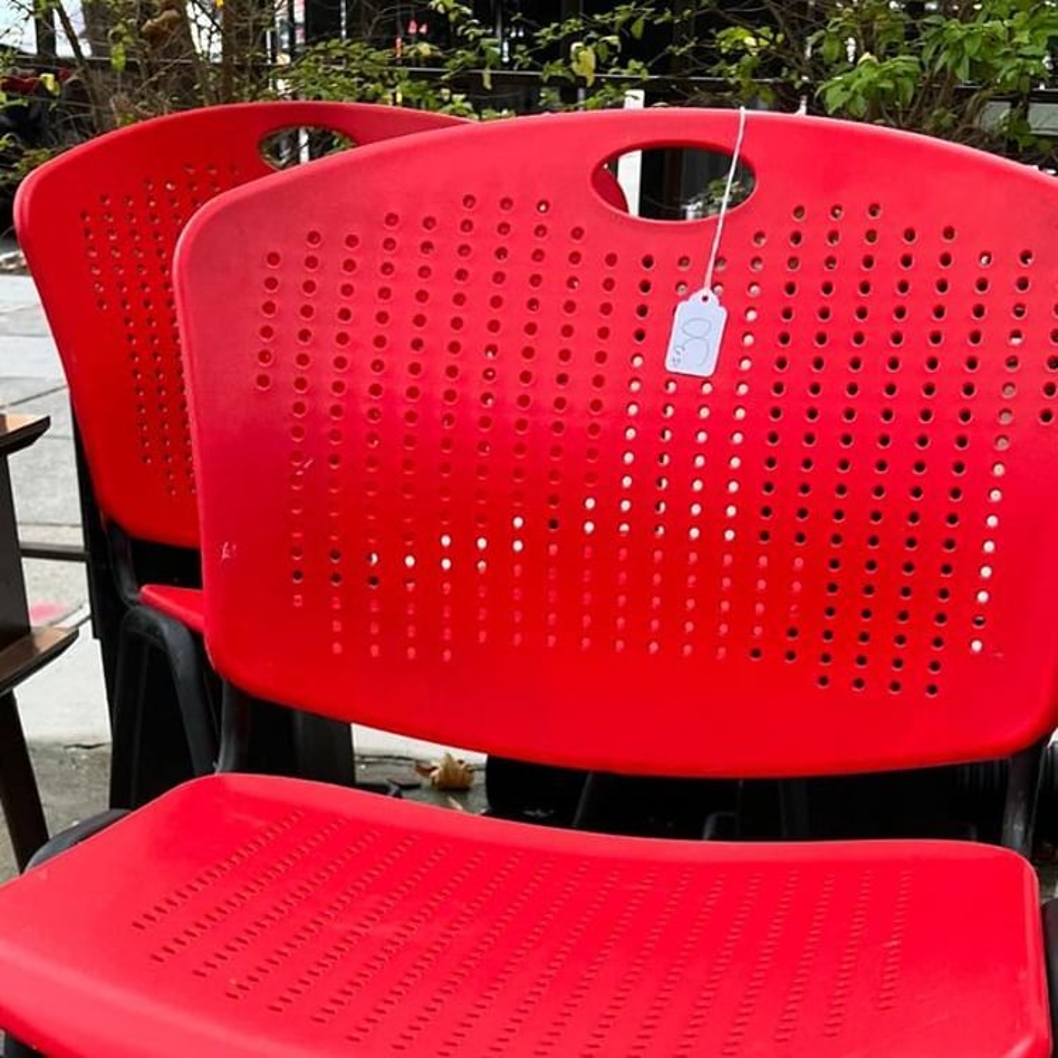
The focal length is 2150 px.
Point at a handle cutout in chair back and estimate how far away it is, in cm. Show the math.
Location: (682, 181)
Opposite edges: (594, 182), (755, 181)
Size in the image = √((755 - 594)² + (182 - 181)²) = 161 px
True size ≈ 8.3 cm
Depth = focal length × true size / size in the image = 2150 × 8.3 / 161 = 110.8 cm
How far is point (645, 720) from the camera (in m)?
0.625
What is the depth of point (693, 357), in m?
0.615
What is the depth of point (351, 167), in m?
0.622
